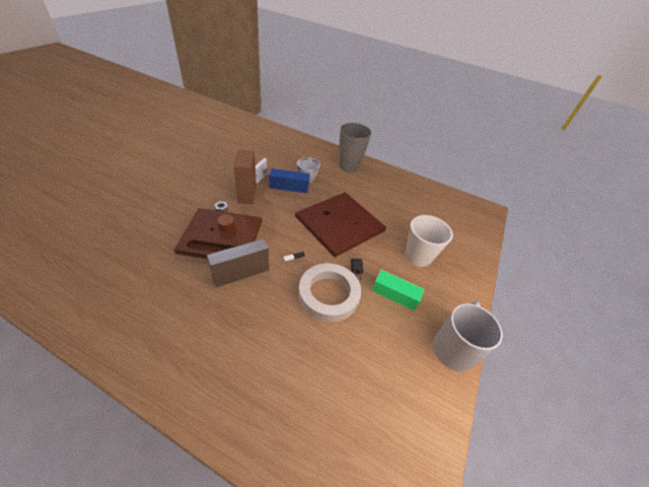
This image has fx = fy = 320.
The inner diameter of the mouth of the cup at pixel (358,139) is 80 millimeters.
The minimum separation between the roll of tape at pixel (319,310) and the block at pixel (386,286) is 28 millimeters.
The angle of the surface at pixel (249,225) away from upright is 90 degrees.
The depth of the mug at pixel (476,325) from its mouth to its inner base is 85 millimeters.
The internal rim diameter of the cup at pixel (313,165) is 56 millimeters.
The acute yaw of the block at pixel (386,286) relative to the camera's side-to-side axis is 27 degrees.
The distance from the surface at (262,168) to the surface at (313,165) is 137 millimeters.
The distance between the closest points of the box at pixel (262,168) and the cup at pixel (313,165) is 78 millimeters.
